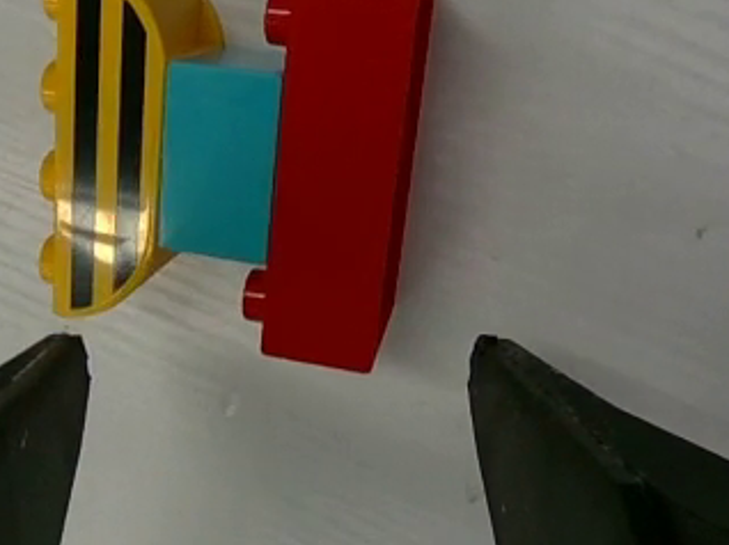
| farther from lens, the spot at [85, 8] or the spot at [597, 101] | The spot at [597, 101] |
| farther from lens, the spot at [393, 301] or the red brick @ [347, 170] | The spot at [393, 301] |
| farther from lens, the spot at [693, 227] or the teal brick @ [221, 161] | The spot at [693, 227] |
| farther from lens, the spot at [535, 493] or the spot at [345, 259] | The spot at [345, 259] |
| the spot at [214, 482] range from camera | 7.8 inches |
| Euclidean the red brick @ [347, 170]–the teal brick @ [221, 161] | 0.8 inches |
